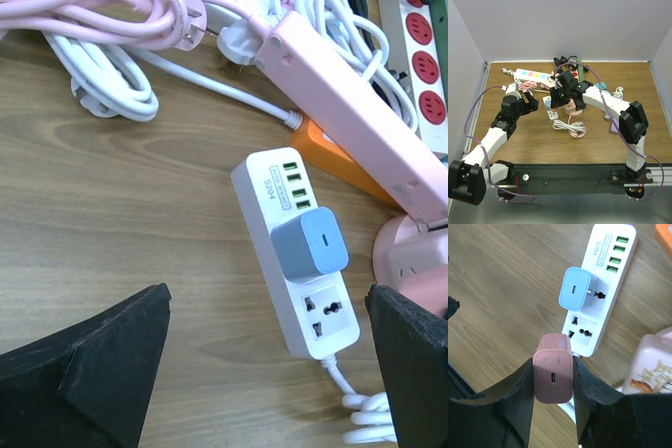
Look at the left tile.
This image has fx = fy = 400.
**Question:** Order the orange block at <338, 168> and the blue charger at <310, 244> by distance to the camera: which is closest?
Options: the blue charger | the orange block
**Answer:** the blue charger

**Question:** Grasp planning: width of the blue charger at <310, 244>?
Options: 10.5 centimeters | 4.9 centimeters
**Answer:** 4.9 centimeters

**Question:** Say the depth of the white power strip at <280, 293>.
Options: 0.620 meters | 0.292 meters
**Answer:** 0.292 meters

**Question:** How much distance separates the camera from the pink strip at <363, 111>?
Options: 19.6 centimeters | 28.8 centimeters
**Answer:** 28.8 centimeters

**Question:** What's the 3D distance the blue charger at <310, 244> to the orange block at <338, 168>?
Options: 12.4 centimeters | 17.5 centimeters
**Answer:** 12.4 centimeters

